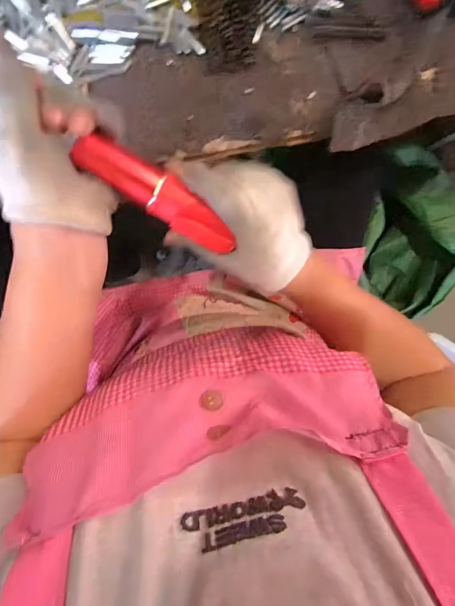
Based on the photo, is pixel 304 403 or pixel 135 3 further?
pixel 135 3

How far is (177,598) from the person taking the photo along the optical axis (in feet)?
0.56

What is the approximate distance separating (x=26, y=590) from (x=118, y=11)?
0.41 metres

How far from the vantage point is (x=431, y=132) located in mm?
701

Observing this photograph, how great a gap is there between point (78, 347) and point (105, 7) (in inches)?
11.38

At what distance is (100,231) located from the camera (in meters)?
0.26

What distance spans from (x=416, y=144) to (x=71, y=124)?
2.346 feet

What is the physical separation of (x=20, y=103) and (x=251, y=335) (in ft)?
0.79

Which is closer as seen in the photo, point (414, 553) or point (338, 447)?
point (414, 553)

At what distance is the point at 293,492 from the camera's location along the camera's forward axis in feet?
0.70

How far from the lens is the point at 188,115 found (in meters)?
0.34

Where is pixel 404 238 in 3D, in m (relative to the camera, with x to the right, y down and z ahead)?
(0.389, -0.141, 0.805)

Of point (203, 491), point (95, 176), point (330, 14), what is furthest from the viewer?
point (330, 14)

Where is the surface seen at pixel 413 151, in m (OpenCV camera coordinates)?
(0.372, -0.304, 0.735)

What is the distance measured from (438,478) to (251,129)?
31.5 centimetres

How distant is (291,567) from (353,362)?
16.2 centimetres

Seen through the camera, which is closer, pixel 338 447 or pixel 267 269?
pixel 338 447

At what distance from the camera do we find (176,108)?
0.34 meters

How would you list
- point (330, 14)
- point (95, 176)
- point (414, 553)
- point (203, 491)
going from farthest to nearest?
point (330, 14) → point (95, 176) → point (203, 491) → point (414, 553)

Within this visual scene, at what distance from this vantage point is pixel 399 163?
761 mm

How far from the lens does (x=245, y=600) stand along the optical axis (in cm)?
16.8

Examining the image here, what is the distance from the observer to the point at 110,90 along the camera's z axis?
323mm

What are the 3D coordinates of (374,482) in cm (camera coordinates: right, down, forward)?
(8.6, 10.5, 21.4)
